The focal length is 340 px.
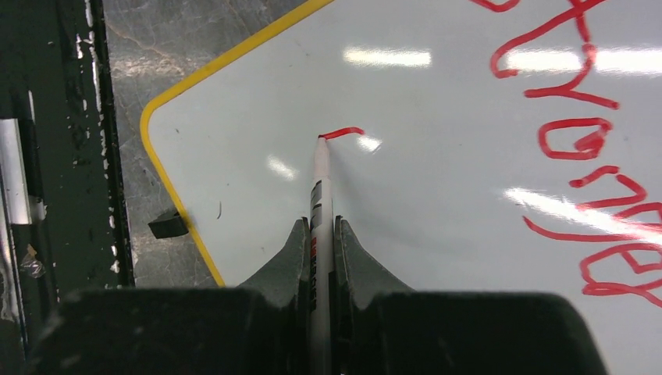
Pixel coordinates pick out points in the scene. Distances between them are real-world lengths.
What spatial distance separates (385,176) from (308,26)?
8.0 centimetres

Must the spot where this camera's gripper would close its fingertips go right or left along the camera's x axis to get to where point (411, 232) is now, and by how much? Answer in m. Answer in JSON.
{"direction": "right", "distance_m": 0.045}

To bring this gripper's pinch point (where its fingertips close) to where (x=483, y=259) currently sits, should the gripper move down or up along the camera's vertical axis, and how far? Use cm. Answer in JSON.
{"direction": "down", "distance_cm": 1.9}

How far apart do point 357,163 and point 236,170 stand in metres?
0.074

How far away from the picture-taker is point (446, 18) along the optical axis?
0.456ft

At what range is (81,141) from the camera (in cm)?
23.1

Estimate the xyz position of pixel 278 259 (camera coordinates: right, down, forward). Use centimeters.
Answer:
(-1.4, 2.0, 9.5)

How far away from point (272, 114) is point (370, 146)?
0.181ft

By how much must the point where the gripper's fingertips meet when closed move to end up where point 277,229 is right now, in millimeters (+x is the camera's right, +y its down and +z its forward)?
(-30, 8, 57)

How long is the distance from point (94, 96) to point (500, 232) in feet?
0.881

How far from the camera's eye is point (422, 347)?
1.21 inches

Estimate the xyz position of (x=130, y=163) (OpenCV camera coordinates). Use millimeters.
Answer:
(-143, -18, 241)

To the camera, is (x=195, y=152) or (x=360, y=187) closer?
(x=360, y=187)

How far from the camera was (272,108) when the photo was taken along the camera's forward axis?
17.9 centimetres

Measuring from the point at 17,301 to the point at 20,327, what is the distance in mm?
18

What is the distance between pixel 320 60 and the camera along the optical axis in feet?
0.530

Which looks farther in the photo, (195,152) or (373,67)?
(195,152)

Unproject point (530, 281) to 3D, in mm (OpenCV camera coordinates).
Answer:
(100, 46, 167)

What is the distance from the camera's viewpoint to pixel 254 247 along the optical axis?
0.712 feet

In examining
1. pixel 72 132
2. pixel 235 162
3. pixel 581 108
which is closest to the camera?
pixel 581 108

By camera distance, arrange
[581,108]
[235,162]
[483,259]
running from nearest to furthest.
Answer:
1. [581,108]
2. [483,259]
3. [235,162]

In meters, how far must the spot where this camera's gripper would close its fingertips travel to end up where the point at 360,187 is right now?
0.038

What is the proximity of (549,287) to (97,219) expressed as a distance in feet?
0.931

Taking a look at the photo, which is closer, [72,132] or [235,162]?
[235,162]

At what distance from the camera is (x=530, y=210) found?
6.11 inches

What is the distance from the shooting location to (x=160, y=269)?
253 mm

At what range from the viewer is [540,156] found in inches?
5.74
